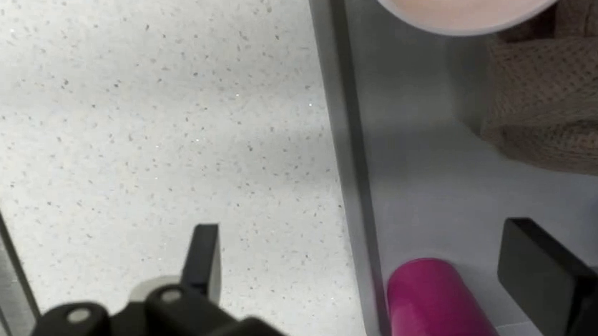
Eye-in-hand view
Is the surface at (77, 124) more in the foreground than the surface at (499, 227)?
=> Yes
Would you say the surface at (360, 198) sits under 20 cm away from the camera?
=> No
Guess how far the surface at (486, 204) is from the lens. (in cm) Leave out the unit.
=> 38.8
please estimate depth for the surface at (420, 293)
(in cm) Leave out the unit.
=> 37.8
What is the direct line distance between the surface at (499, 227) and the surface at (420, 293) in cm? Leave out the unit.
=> 8.0
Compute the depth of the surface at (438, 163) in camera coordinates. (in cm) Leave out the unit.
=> 36.8
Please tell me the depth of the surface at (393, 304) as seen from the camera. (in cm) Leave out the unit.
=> 39.3
